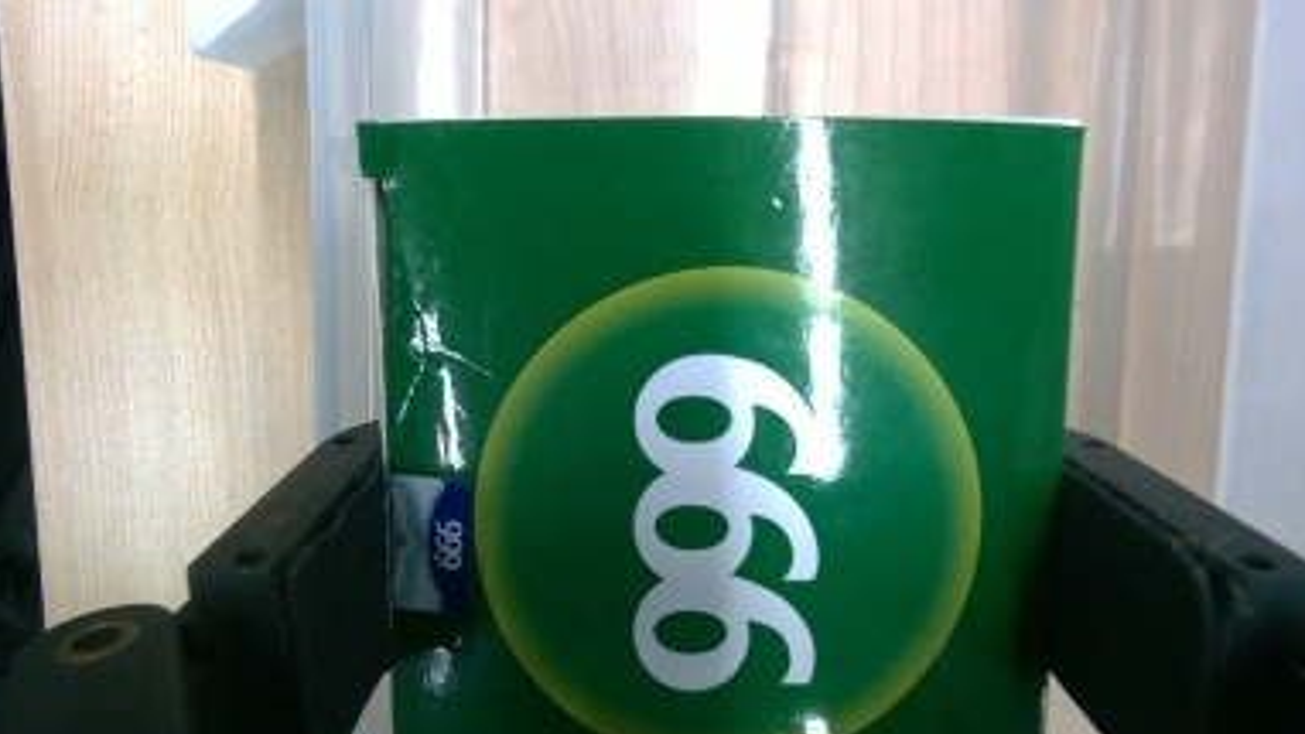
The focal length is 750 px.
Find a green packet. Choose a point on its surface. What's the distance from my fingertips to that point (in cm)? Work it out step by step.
Where the fingertips would meet: at (696, 452), depth ≈ 11.2 cm
Green packet: at (725, 315), depth ≈ 7.6 cm
Ahead = object depth - fingertip depth = 7.6 - 11.2 = -3.6 cm
Right of the fingertips ≈ 0.0 cm
Down from the fingertips ≈ -1.6 cm
Distance = √(ahead² + right² + down²) = √((-3.6)² + 0.0² + (-1.6)²) = 3.9 cm
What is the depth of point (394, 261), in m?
0.08
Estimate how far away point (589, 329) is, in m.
0.08
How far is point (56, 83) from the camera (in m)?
0.19
